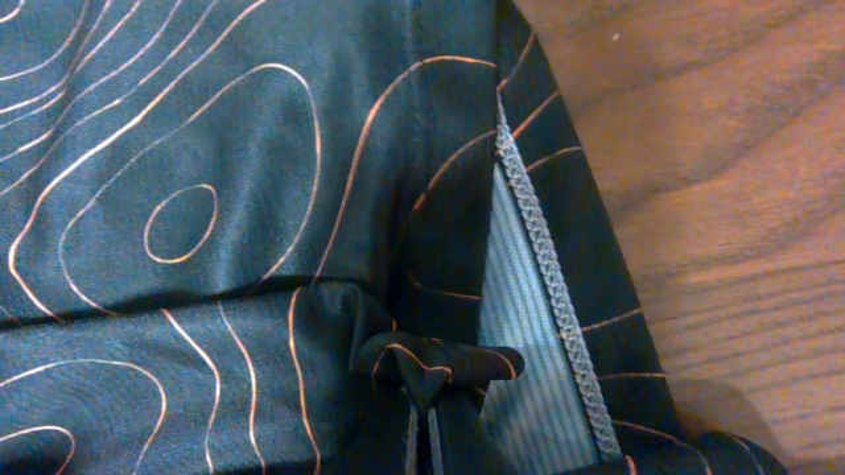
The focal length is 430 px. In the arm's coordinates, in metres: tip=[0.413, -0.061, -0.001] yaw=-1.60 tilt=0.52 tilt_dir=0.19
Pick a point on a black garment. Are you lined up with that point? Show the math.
Black garment: pixel (247, 139)
Going straight down, the gripper lands at: (420, 386)
Error right in the image ≈ -0.044 m
Error up in the image ≈ 0.060 m
Image right, in the arm's axes = (cos(yaw), sin(yaw)) = (cos(-1.60), sin(-1.60)) = (-0.029, -1.000)
Image up, in the arm's axes = (-sin(yaw), cos(yaw)) = (1.000, -0.029)
Move = error right × image right + error up × image up = -0.044 × (-0.029, -1.000) + 0.060 × (1.000, -0.029) = (0.061, 0.042) m
New position = tip + move = (0.413, -0.061) + (0.061, 0.042) = (0.474, -0.019) m
Distance to move = √(0.061² + 0.042²) = 0.074 m
Lined up (within 0.02 m)? 0.074 ≥ 0.02, so no
